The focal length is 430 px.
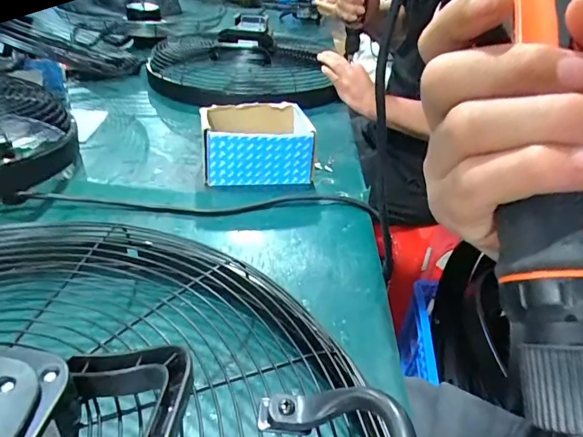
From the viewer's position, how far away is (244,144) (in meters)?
0.49

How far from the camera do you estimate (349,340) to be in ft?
1.12

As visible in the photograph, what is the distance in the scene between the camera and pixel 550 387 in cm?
13.8

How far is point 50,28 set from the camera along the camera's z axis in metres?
1.08

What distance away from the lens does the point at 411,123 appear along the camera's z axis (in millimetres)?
828

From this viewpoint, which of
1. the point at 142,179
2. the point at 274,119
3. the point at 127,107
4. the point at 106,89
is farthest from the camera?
the point at 106,89

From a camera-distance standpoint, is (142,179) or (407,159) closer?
(142,179)

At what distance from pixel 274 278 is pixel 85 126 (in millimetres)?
522

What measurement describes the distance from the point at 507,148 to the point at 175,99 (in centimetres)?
76.2

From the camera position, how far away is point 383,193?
34.25 inches

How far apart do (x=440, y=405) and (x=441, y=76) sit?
1.346 feet

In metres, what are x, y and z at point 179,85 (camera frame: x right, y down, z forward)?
(-0.214, -0.254, 0.813)

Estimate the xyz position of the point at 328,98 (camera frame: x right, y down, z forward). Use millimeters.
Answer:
(72, -233, 826)

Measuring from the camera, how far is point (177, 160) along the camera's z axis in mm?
576

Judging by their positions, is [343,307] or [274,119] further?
[274,119]

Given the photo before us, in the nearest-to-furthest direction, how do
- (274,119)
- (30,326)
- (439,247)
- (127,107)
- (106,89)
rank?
(30,326), (274,119), (127,107), (106,89), (439,247)

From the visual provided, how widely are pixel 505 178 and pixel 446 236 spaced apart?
902 mm

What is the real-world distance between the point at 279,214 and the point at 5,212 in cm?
29.1

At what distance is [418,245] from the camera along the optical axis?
96.8 cm

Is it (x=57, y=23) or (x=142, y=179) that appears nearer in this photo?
(x=142, y=179)

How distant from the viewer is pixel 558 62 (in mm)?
141

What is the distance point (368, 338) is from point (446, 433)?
0.596 ft

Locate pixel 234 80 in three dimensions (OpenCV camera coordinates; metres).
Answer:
(-0.106, -0.255, 0.787)
